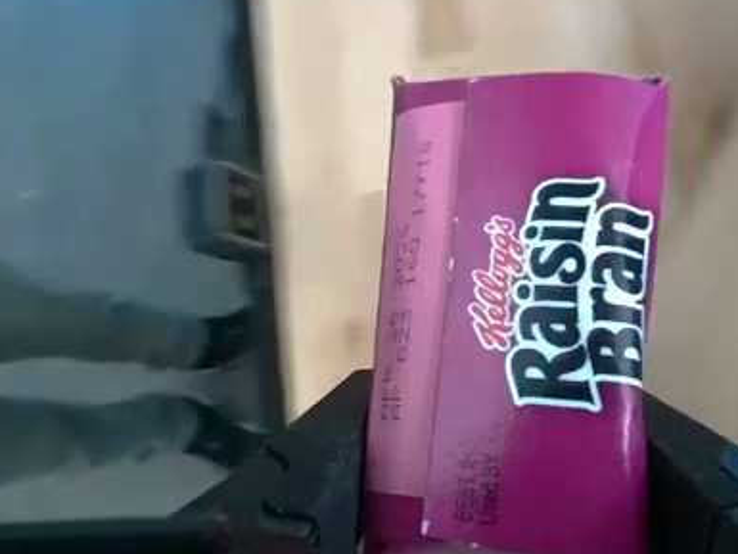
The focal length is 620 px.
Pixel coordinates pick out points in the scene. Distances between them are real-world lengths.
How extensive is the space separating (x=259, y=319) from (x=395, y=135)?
293mm

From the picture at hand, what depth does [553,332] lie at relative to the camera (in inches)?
2.87

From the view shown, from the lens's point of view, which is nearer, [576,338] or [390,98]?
[576,338]

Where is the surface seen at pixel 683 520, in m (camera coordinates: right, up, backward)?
(0.036, -0.028, -0.068)

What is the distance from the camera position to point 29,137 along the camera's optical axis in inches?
58.50

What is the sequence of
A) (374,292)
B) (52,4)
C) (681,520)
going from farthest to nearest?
(52,4)
(374,292)
(681,520)

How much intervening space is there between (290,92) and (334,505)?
35.7 cm

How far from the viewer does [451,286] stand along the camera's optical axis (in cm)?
7.9

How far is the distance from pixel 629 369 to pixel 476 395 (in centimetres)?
1.9

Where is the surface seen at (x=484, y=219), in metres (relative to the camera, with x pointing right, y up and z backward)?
(0.015, 0.007, -0.079)

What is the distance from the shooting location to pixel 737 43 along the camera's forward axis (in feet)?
0.952

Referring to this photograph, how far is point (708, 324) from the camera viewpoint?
0.763ft

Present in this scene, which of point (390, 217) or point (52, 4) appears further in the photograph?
point (52, 4)

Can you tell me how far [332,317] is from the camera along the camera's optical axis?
0.356 meters

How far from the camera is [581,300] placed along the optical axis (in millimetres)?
73

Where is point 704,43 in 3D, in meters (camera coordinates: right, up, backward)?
(0.168, 0.117, -0.297)

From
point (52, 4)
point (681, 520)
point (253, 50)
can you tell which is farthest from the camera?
point (52, 4)

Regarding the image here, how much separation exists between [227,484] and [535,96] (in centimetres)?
6.1

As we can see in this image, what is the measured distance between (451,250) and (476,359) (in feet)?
0.048

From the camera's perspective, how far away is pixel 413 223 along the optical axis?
0.276 ft

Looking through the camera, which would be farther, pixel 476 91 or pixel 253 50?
pixel 253 50

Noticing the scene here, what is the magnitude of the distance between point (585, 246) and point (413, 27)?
12.88 inches

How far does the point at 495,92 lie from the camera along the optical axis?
8.3cm
